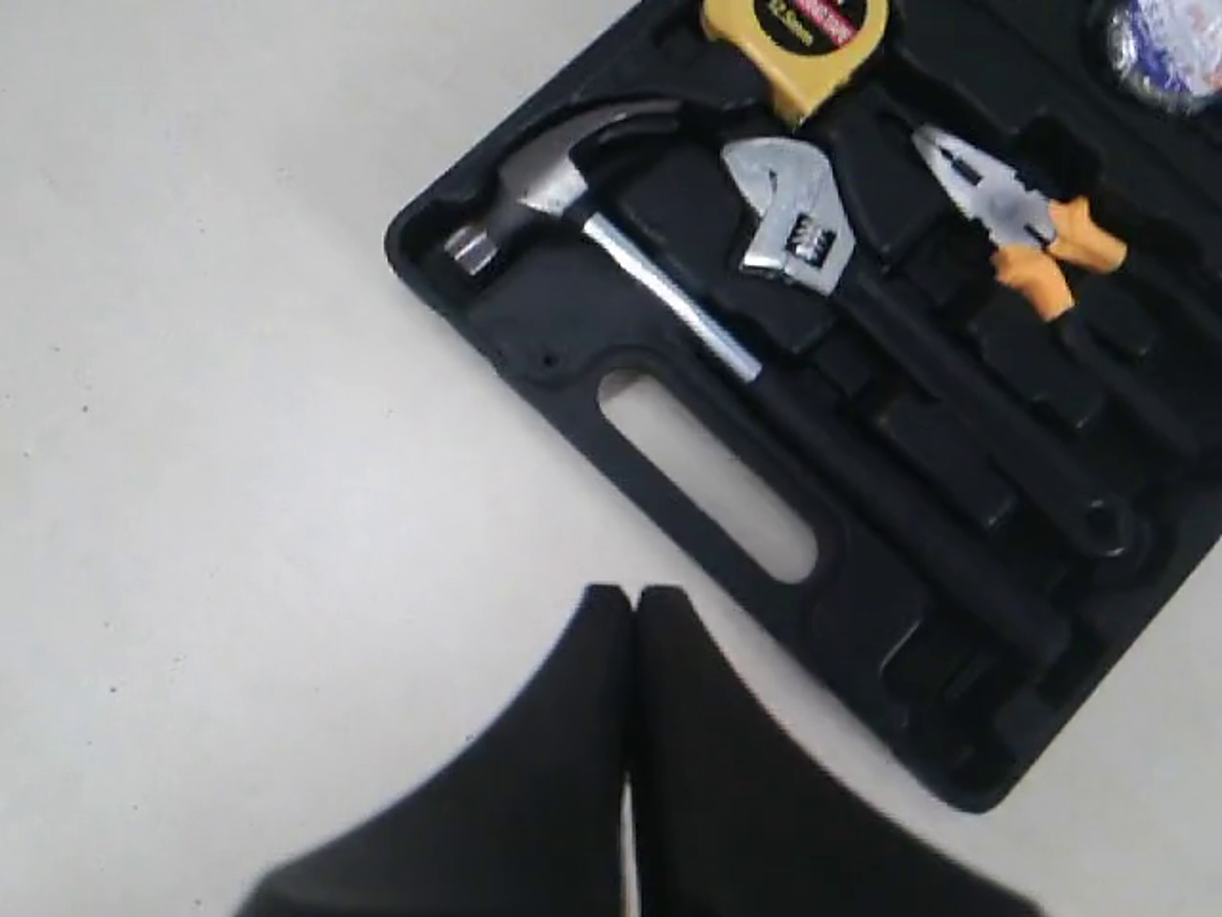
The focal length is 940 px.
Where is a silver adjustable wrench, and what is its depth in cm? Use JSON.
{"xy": [793, 211], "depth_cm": 33.5}
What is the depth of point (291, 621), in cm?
32.0
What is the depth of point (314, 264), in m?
0.34
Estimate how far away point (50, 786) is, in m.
0.31
